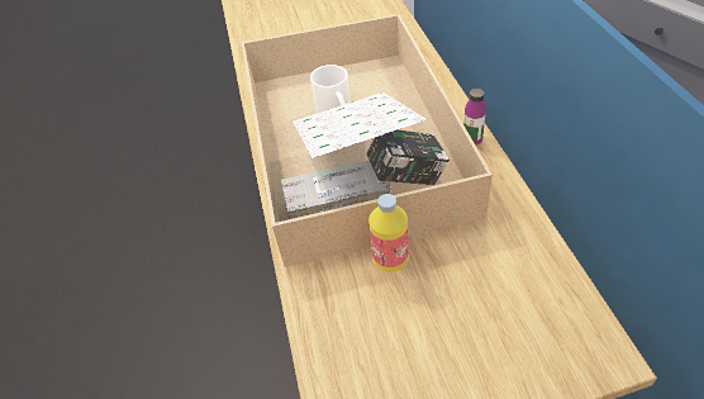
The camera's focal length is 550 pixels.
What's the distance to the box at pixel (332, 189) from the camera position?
Approximately 105 cm
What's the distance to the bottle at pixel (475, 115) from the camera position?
Approximately 114 cm
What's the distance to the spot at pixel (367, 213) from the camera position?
Approximately 98 cm
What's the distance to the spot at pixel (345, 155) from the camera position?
Approximately 122 cm
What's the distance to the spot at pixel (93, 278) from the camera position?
Approximately 216 cm
